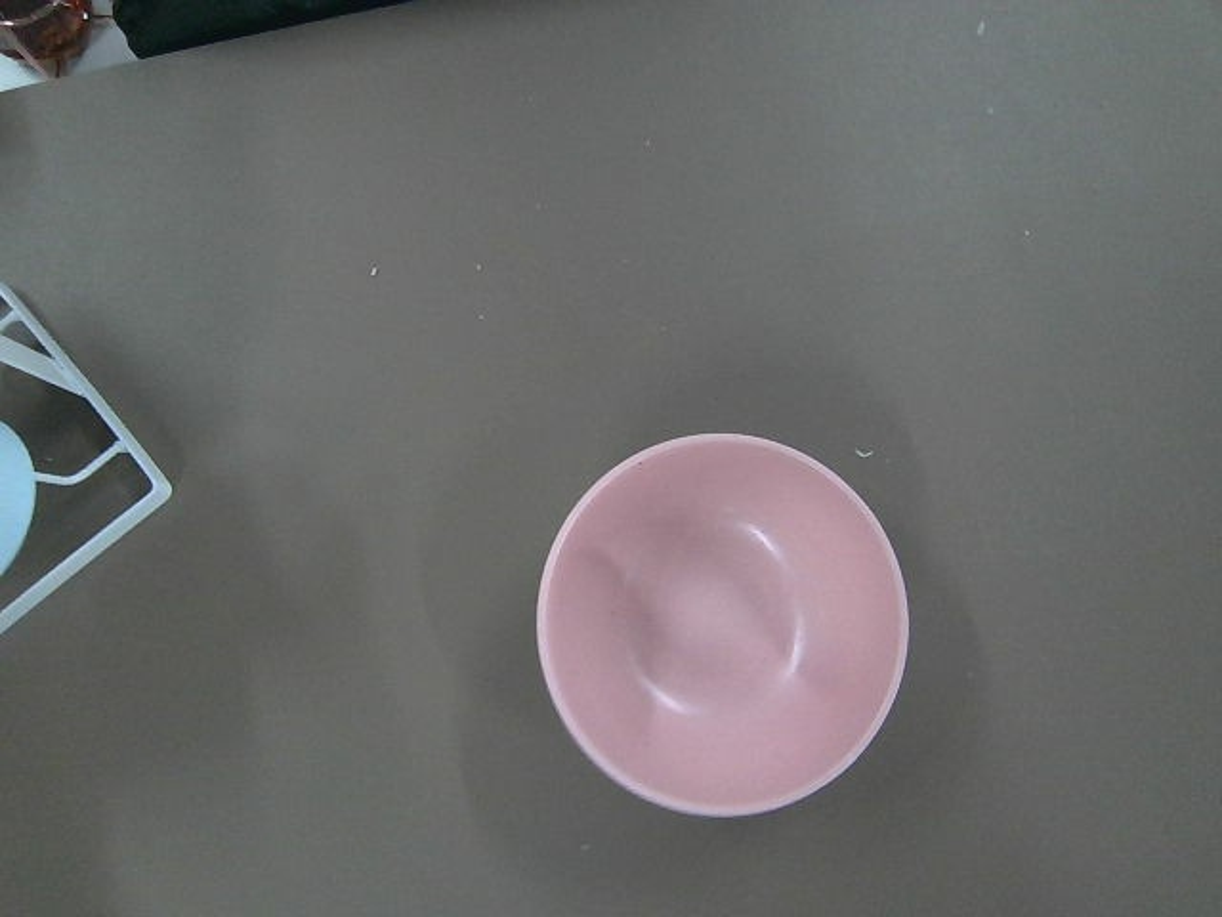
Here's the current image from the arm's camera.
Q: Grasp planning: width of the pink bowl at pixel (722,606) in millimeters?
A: 130mm
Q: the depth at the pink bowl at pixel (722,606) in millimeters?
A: 344mm
